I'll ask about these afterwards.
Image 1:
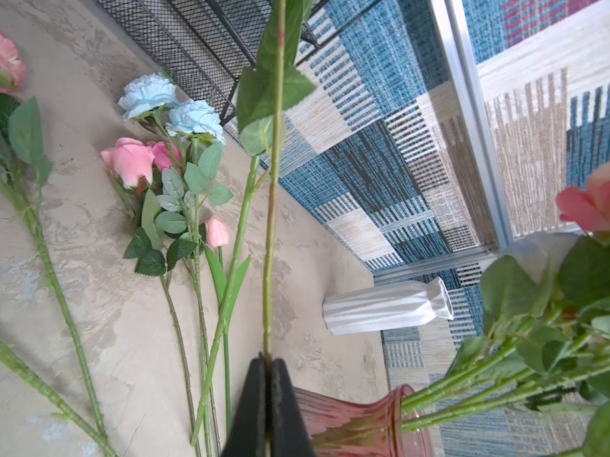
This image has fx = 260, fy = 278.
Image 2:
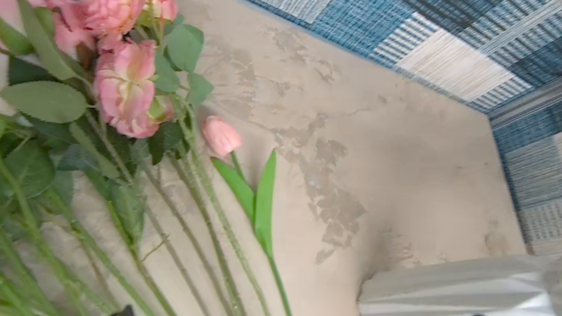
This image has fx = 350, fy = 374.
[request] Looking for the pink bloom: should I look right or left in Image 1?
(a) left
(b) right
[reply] (a)
